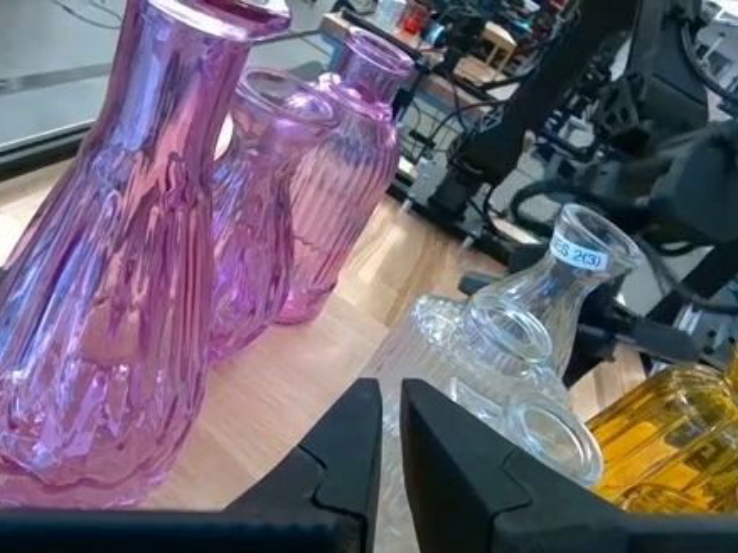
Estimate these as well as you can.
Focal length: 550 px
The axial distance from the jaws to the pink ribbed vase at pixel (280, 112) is 88mm.
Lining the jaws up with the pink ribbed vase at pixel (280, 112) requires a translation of 31mm to the left and 55mm up.
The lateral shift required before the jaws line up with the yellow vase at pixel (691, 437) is 114mm to the right.
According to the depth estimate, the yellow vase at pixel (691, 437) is 194mm from the camera.
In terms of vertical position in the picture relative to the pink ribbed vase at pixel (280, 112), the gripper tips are further down.
